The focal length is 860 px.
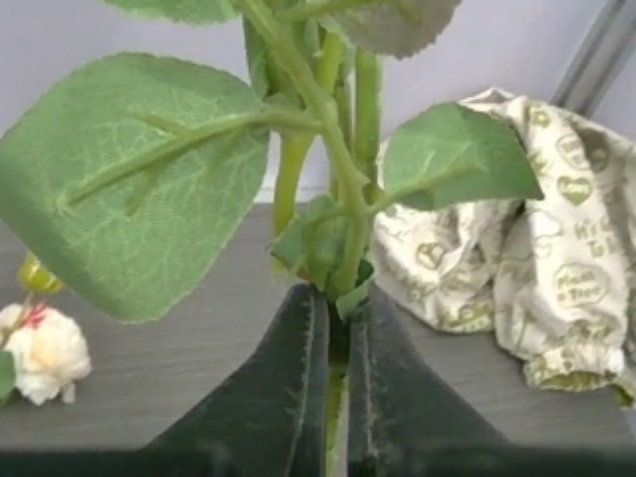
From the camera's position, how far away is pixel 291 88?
0.433 feet

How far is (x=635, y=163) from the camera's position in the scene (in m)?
0.703

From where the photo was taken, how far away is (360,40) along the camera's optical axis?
0.395 ft

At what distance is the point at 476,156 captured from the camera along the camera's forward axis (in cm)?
13.5

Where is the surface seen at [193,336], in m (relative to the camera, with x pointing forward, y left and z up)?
(0.674, 0.095, -0.075)

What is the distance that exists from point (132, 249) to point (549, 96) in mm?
726

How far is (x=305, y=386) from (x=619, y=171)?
2.193 ft

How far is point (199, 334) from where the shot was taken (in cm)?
67.6

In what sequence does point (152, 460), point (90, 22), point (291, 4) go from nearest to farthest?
point (152, 460) < point (291, 4) < point (90, 22)

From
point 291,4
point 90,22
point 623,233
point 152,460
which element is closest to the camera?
point 152,460

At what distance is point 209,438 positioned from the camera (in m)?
0.082

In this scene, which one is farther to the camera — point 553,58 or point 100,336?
point 553,58

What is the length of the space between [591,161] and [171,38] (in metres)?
0.361

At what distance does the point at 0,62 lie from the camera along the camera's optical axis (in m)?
0.627

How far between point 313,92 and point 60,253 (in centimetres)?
4.2

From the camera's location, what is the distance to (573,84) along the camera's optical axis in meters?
0.777

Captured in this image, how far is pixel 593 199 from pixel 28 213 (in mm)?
629

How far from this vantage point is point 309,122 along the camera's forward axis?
12.8 centimetres

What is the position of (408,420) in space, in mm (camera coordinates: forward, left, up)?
(87, -9, -18)

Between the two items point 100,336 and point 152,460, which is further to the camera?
point 100,336

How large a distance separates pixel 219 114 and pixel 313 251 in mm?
28

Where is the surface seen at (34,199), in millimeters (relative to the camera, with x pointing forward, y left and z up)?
(114, 37, 5)
